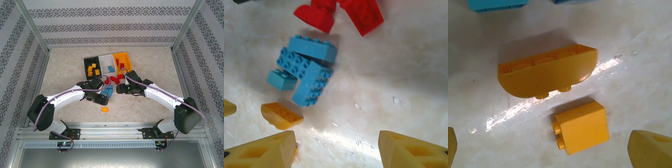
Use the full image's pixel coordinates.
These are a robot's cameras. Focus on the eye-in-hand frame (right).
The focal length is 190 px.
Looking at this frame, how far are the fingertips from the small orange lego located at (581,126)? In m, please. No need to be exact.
I'd put it at 0.06 m.

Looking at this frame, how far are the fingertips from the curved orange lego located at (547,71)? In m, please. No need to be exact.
I'd put it at 0.04 m.

